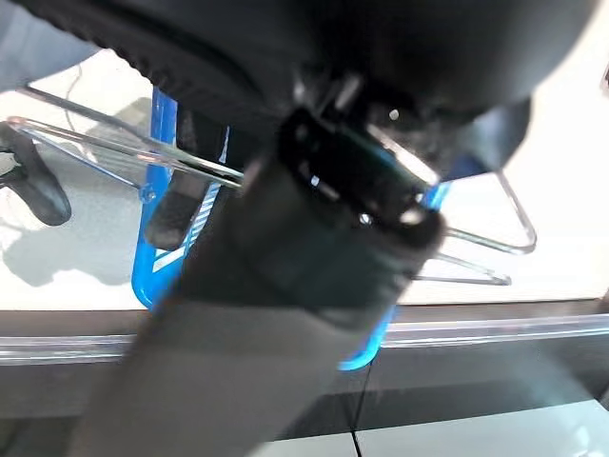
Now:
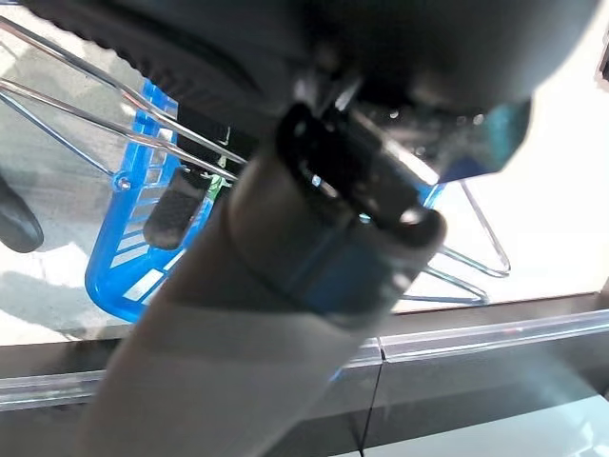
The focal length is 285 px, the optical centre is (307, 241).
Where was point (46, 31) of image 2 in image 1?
hidden
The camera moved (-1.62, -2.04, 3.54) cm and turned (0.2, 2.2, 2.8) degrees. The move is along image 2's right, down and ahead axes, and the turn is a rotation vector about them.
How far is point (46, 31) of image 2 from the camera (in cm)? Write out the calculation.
Same point in image 1: hidden, so can't triangulate
Estimated depth ≈ 35.2 cm
